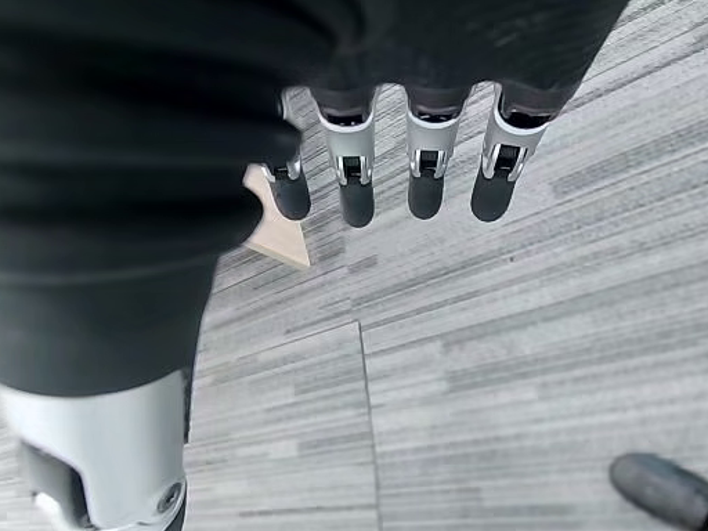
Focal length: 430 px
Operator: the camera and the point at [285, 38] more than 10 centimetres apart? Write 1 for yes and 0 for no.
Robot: 0
